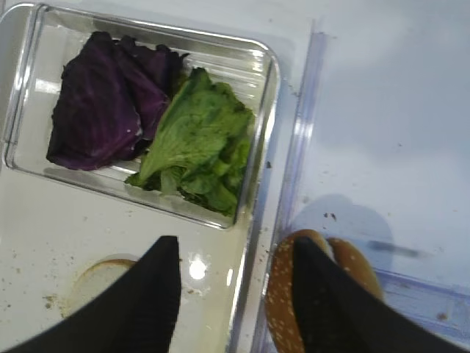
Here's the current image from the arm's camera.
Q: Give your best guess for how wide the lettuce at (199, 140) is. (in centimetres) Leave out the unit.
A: 7.4
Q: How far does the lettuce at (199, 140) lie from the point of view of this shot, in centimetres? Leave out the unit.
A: 27.7
